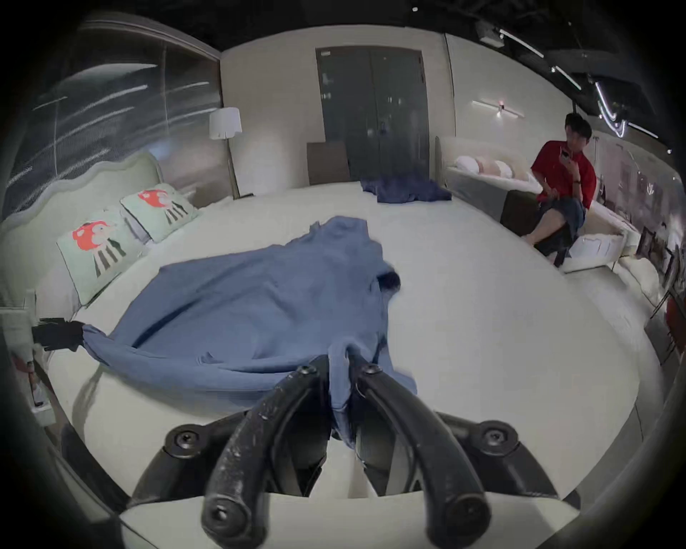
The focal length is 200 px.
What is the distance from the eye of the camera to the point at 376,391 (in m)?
0.071

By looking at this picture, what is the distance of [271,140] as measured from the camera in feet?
7.245

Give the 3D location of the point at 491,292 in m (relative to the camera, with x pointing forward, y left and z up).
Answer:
(0.275, -0.244, -0.029)

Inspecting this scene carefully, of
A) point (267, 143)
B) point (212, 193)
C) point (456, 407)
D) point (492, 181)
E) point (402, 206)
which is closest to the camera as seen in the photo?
point (456, 407)

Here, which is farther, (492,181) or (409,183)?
(492,181)

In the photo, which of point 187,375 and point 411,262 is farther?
point 411,262

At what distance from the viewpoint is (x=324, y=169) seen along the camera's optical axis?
1.697 metres

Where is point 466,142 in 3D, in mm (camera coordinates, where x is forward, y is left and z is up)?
(2084, -1725, 1848)

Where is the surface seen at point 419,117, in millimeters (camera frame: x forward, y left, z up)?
(2106, -1047, 2156)

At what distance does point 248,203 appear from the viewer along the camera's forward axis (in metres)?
1.015

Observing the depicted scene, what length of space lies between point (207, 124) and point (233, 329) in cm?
282.4

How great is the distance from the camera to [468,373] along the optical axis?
17.7 centimetres

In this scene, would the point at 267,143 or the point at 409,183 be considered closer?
the point at 409,183

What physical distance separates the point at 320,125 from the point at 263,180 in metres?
1.074

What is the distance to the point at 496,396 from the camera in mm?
146

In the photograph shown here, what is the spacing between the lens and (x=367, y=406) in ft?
0.233

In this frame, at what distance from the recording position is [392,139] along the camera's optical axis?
7.577 ft

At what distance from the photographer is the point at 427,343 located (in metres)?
0.219

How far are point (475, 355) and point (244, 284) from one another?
1.135ft

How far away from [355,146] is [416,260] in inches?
102.68

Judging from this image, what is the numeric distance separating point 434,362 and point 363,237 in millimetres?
311

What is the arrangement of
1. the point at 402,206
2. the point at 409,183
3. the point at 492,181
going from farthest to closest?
the point at 492,181
the point at 409,183
the point at 402,206

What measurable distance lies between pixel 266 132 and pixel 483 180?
8.714 ft
